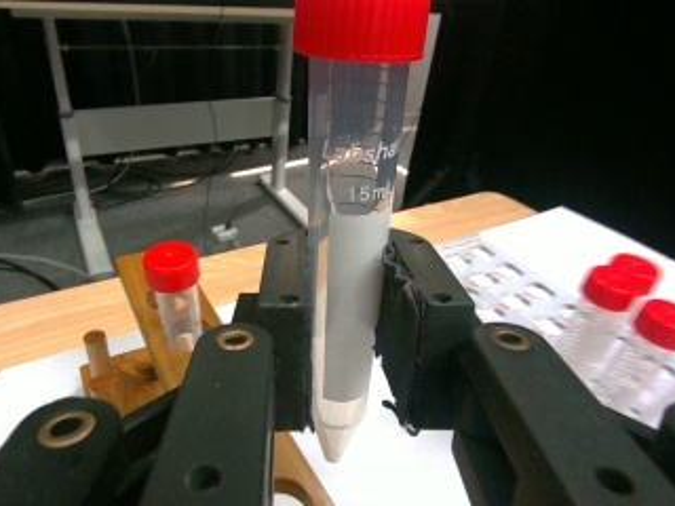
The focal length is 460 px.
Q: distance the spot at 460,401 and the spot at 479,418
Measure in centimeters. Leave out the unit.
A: 0.5
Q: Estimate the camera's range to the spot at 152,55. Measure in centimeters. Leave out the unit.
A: 169.6
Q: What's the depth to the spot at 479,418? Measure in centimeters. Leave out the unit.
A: 7.3
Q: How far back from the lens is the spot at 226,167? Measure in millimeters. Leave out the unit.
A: 2073
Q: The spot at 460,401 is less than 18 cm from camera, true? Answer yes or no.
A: Yes.
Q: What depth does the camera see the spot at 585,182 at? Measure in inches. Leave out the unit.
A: 45.7
